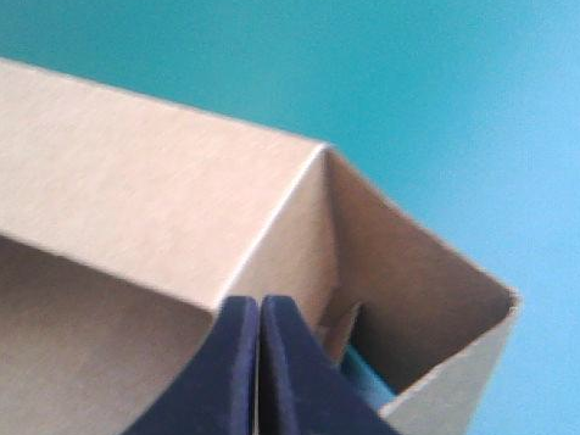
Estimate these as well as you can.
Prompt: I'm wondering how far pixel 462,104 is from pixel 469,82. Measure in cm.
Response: 2.1 centimetres

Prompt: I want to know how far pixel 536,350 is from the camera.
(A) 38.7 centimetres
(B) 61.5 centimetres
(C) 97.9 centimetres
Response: (A) 38.7 centimetres

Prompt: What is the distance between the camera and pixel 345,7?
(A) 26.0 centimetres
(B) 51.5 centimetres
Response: (B) 51.5 centimetres

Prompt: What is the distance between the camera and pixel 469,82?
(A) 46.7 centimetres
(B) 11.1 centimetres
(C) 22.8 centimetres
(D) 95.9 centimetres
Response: (A) 46.7 centimetres

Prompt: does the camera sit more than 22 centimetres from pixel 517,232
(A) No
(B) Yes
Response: (B) Yes

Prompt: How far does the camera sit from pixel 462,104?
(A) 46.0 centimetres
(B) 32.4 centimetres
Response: (A) 46.0 centimetres

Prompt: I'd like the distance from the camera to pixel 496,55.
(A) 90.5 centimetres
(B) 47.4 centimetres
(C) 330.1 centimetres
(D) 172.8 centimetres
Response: (B) 47.4 centimetres

